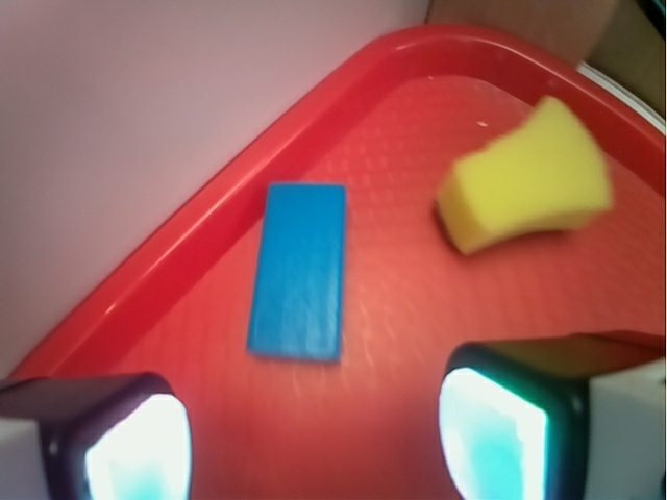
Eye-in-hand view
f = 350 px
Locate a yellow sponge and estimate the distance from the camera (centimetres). 525,180, 11.2 cm
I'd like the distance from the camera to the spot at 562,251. ~13.4 cm
